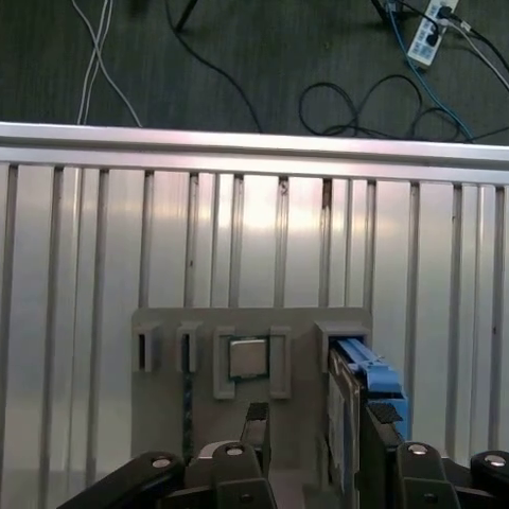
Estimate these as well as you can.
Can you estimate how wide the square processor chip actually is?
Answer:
3.1 centimetres
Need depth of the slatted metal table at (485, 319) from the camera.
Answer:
38.3 centimetres
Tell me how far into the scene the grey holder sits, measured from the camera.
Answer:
36.4 centimetres
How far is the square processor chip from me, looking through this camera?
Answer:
35.5 centimetres
